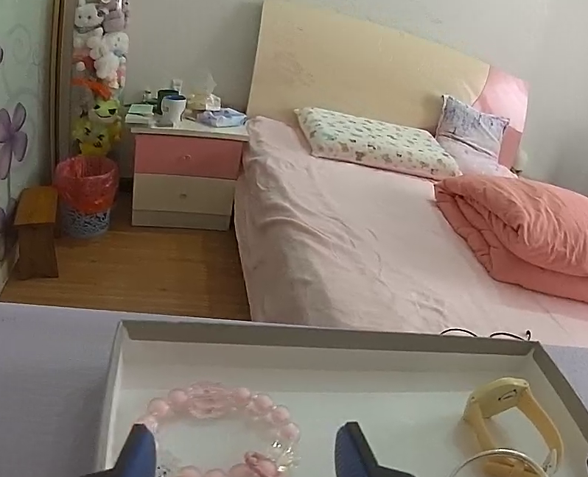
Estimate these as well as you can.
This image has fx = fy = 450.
Pixel <152, 202> vs pixel <300, 191>, which is nearer the lens?
a) pixel <152, 202>
b) pixel <300, 191>
b
In three-dimensional space, how far apart are pixel <152, 202> and pixel <155, 56>?
a) 4.4 feet
b) 2.3 feet
c) 8.8 feet
d) 1.1 feet
b
How much distance separates the camera from pixel <134, 201>?
a) 2.2 feet
b) 6.0 feet
c) 3.7 feet
b
Work out how far pixel <155, 56> is from the camera's viewpoint.
a) 3.1 feet
b) 6.1 feet
b
Between pixel <167, 214> and pixel <327, 313>, which is at greater depth?
a) pixel <167, 214>
b) pixel <327, 313>
a
Tell me how far into the scene pixel <459, 430> sits, measured from the camera.
a) 1.9 feet
b) 0.9 feet
b
Please compute the straight-line distance between pixel <459, 430> and pixel <167, 214>.
a) 1.6 feet
b) 0.9 feet
c) 5.7 feet
d) 3.1 feet
c
Distance from pixel <300, 191> to pixel <327, 313>?
a) 0.5 feet
b) 0.2 feet
c) 0.9 feet
d) 1.9 feet
d
